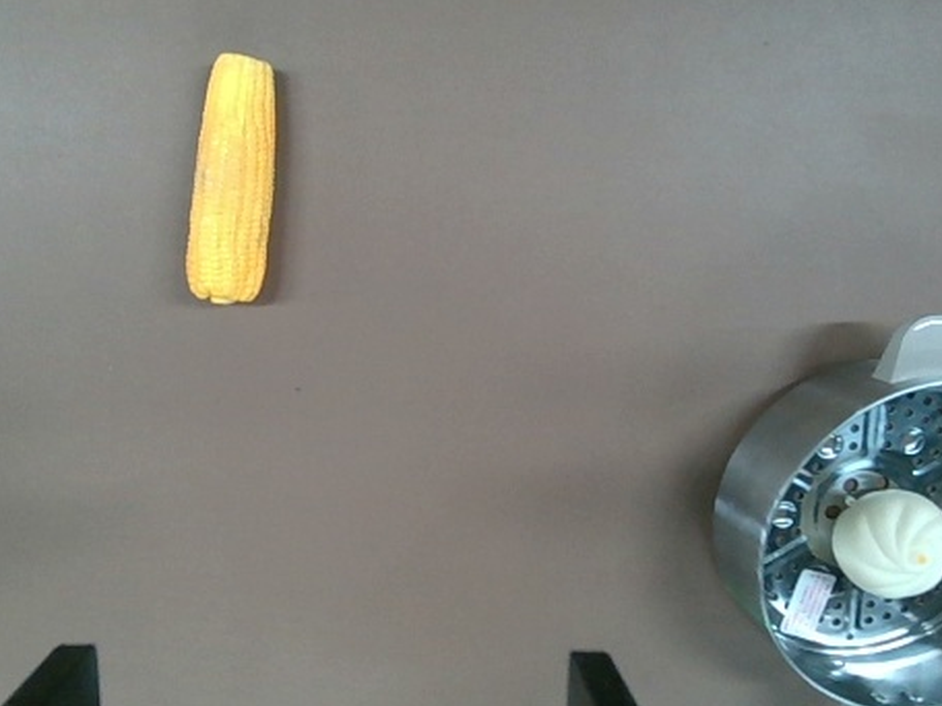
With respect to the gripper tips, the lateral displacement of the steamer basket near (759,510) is 257 millimeters right.
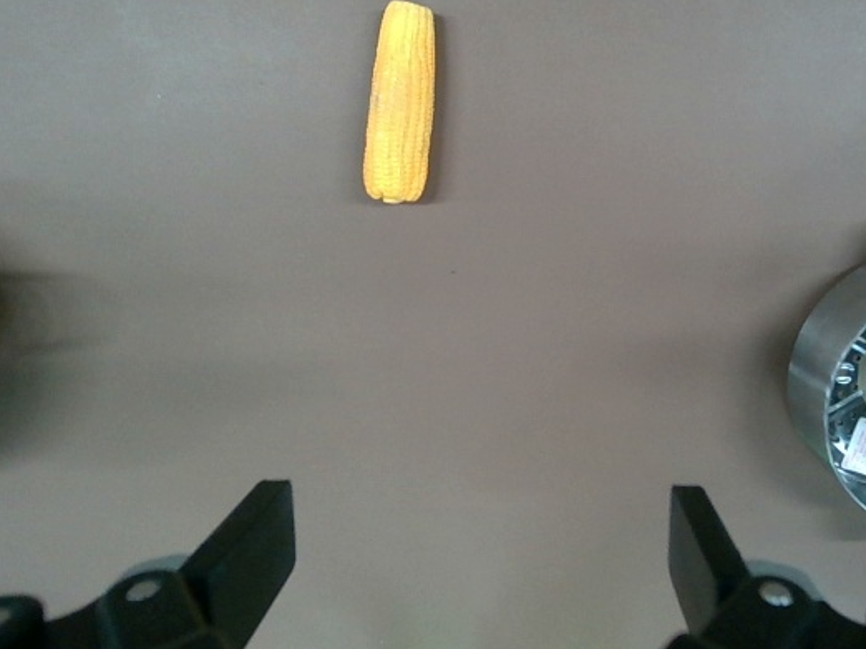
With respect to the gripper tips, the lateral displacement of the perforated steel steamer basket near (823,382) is 256 millimeters right.
